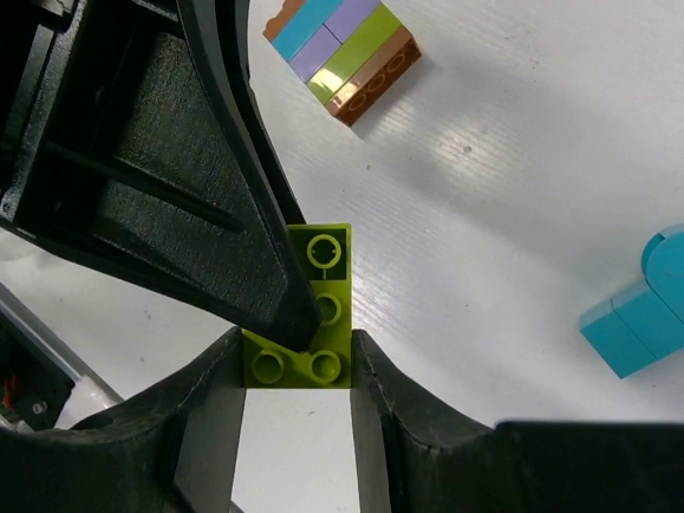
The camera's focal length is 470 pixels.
Could you tell me the width of the small teal brick at <606, 331> (inches)? Return JSON.

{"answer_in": 0.7}

Is the small teal brick at <606, 331> or the lime green lego at <323, 245> the nearer one? Return JSON.

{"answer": "lime green lego"}

Need to know how long the small teal brick at <606, 331> is before moving on. (in inches) Return JSON.

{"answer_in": 1.4}

What depth does the camera see the lime green brick at <378, 28> at (inches)? Return JSON.

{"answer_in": 10.5}

